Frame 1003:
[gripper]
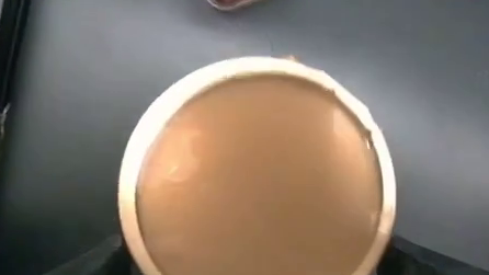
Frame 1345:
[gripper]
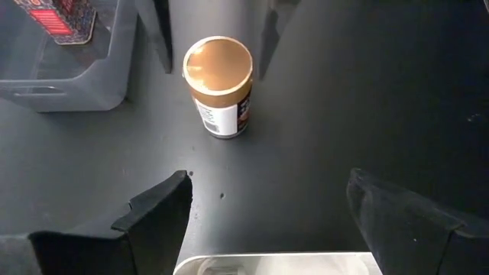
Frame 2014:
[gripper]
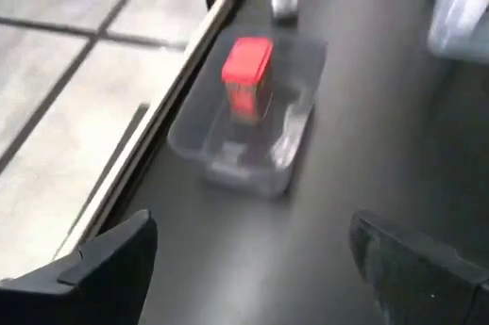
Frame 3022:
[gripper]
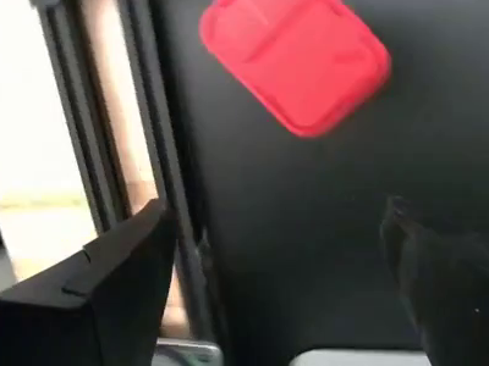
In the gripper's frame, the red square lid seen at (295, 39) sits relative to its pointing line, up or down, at 1.7 inches up.
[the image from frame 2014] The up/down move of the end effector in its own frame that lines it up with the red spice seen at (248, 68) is 1.9 inches up.
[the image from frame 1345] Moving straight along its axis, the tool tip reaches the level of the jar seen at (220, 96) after 3.9 inches.
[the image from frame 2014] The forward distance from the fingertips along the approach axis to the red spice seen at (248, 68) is 11.0 inches.
